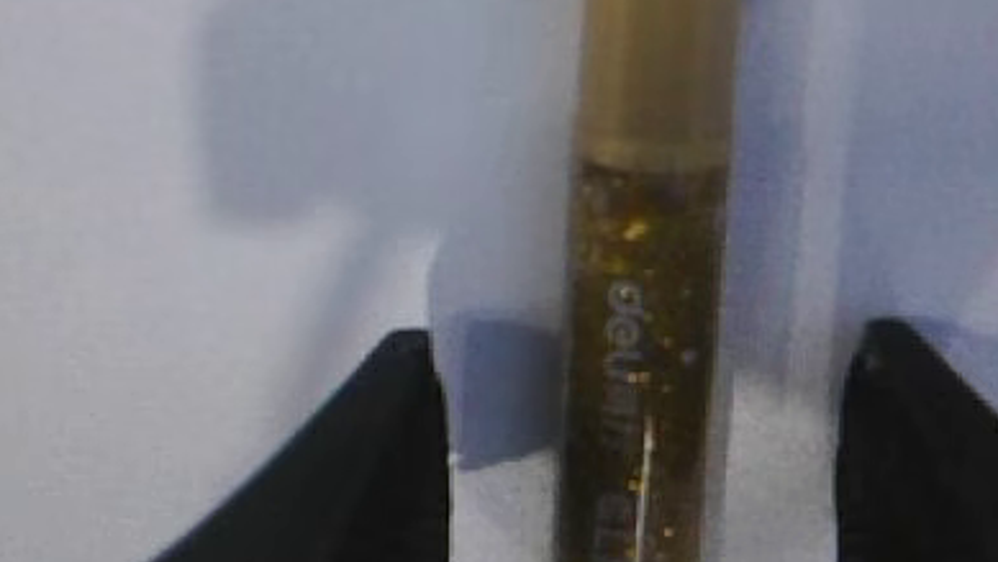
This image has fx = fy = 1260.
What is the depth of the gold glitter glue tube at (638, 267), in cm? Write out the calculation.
True size ≈ 1.3 cm
Endpoints: (568, 262), (719, 273)
Size in pixels = sqrt((719 - 568)^2 + (273 - 262)^2) = 151 px
Distance from the camera = focal length * true size / size in pixels = 1260 * 1.3 / 151 = 10.8 cm
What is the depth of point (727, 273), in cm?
12.2
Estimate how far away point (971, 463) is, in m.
0.091
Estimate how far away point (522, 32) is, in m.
0.119
